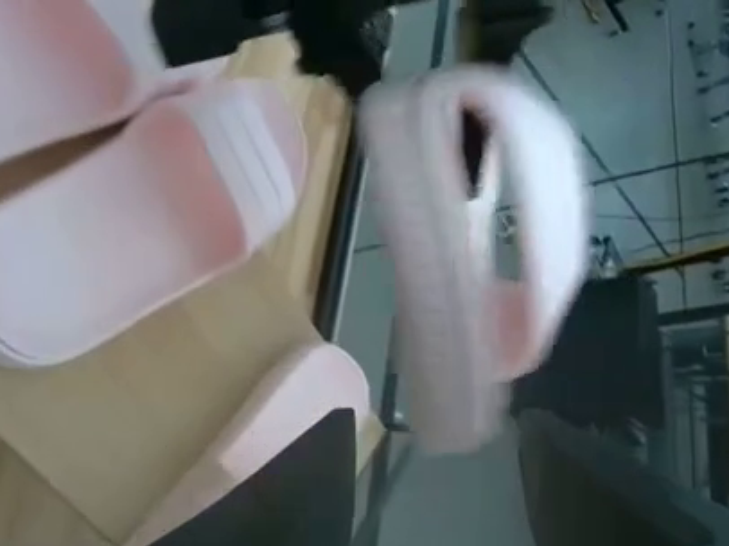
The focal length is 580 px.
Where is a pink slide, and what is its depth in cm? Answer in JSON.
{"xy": [94, 248], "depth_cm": 29.1}
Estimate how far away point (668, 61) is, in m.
5.123
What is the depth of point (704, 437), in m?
3.040
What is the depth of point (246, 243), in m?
0.362
